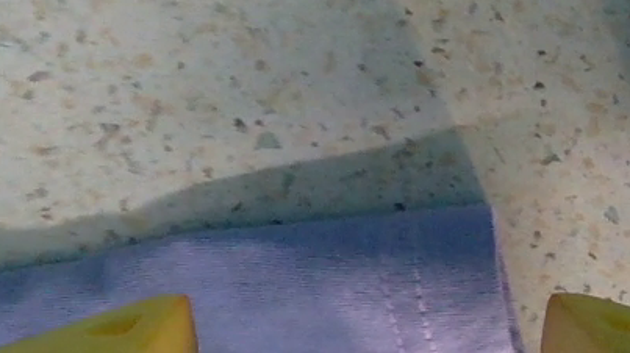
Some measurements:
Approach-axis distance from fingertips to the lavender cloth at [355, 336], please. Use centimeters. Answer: 2.8 centimeters
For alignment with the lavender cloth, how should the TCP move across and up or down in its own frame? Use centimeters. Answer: left 0.3 centimeters, down 3.3 centimeters
